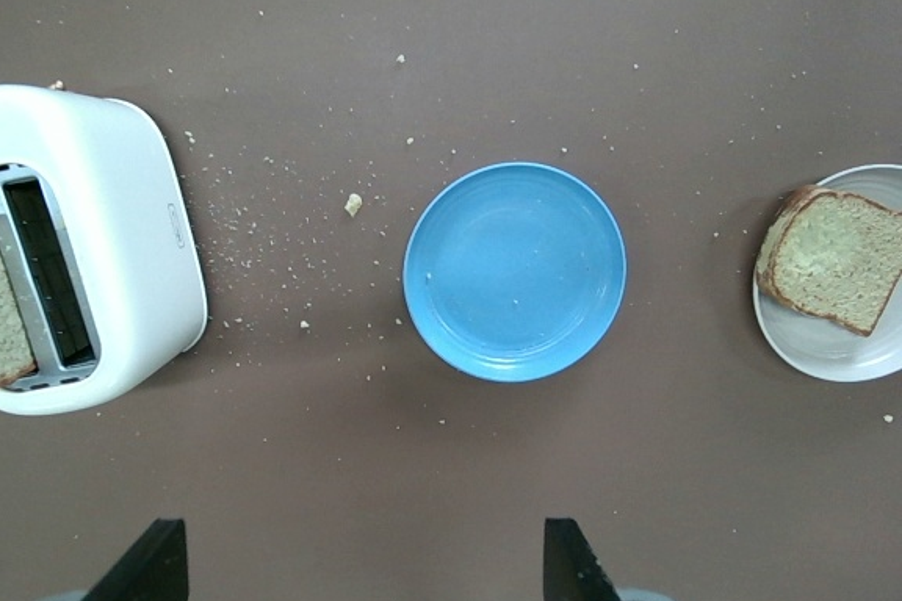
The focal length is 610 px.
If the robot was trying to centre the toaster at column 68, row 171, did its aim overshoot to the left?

no

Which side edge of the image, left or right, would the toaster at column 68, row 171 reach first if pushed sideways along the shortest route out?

left

